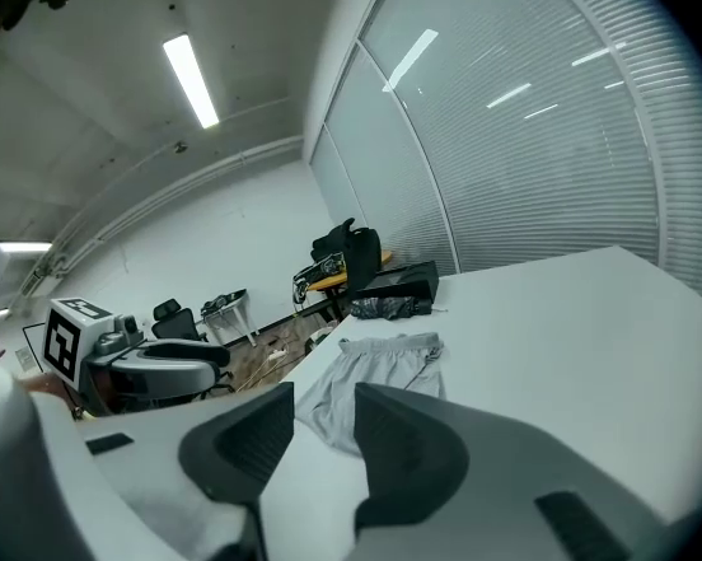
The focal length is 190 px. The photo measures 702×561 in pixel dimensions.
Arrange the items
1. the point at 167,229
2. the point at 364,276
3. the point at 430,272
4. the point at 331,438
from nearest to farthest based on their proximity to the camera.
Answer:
the point at 331,438 → the point at 430,272 → the point at 364,276 → the point at 167,229

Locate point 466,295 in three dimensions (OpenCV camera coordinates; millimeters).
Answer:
(336, 42, 528)

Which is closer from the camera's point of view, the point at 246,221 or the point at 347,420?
the point at 347,420

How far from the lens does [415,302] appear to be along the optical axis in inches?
21.10

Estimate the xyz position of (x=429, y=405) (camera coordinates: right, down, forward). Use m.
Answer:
(0.032, 0.049, 0.067)

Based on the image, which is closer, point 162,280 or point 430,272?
point 430,272

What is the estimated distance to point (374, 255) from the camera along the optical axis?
0.932 m

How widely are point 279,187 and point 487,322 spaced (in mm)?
3264

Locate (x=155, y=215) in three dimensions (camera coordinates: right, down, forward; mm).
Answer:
(-3129, -1112, 2143)

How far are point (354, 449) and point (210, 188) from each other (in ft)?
11.790

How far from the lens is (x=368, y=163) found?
5.260 ft

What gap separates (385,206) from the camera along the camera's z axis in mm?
1690

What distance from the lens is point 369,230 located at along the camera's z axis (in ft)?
3.120

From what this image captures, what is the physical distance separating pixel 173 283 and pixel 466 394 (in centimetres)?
367.4

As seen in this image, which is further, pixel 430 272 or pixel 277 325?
pixel 277 325

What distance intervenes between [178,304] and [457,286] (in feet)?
8.220

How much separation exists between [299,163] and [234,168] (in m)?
1.058

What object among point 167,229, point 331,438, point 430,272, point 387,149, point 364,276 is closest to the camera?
point 331,438

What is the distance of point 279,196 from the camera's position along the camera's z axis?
9.329 ft

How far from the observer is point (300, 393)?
371mm

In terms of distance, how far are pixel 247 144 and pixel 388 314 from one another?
340.9 cm

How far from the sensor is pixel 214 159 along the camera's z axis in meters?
2.286

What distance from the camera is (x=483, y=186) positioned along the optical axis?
2.791ft
